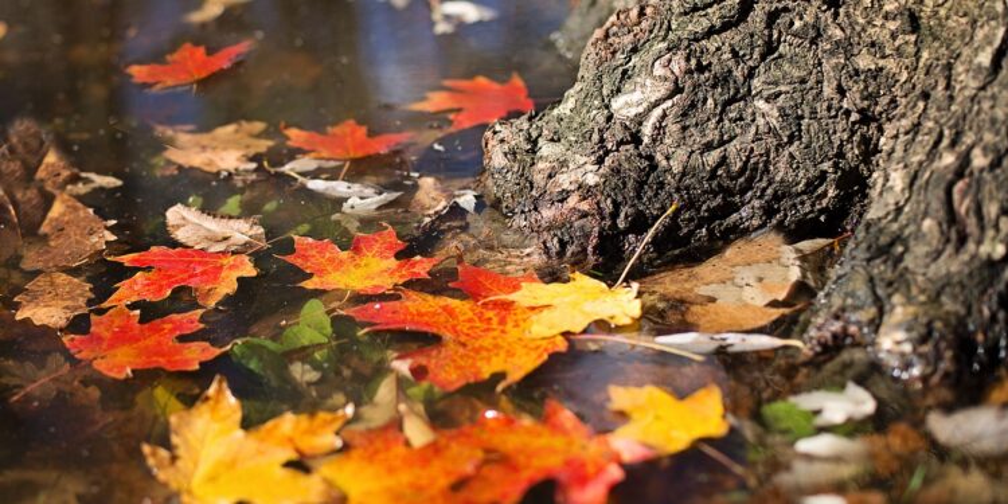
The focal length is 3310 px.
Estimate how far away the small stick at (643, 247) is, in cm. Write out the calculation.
Edges: (676, 201), (614, 286)
Physical size ≈ 5.8 cm
Size in the image = √((676 − 614)² + (286 − 201)²) = 105 px
Depth = focal length × physical size / size in the image = 3310 × 5.8 / 105 = 182.8 cm
